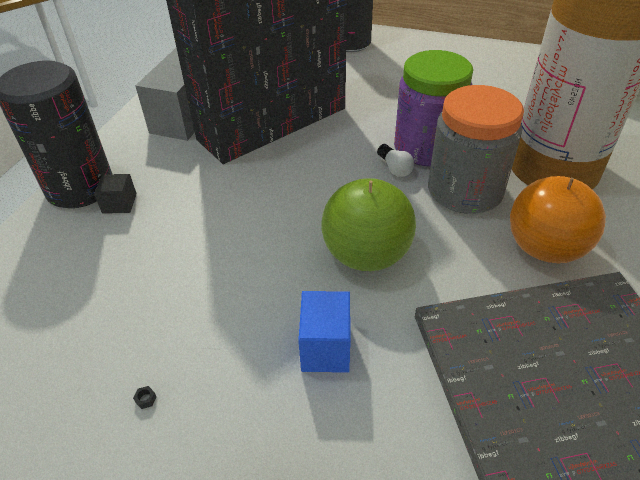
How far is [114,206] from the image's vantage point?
0.520m

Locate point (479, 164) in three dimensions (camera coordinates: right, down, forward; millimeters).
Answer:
(134, -64, 469)

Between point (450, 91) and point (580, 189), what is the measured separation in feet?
0.474

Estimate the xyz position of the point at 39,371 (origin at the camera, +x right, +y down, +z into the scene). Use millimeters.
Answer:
(-206, 97, 409)

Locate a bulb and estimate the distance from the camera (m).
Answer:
(396, 160), 0.540 m

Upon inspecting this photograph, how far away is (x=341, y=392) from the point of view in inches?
15.43

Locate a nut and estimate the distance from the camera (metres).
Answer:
[143,392], 0.391 metres

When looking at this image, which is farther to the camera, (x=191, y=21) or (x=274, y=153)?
(x=274, y=153)

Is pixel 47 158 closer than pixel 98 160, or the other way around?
pixel 47 158

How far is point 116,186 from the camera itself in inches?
20.20

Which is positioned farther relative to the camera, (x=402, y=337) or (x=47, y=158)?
(x=47, y=158)

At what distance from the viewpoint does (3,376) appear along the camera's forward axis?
0.407 metres

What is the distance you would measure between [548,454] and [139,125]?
1.705 ft

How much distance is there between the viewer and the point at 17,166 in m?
1.957

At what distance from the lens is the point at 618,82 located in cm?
44.7

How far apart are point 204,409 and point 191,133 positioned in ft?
1.089

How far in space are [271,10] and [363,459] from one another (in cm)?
38.8

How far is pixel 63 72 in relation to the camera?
1.548 ft

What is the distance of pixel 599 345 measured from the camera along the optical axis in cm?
40.0
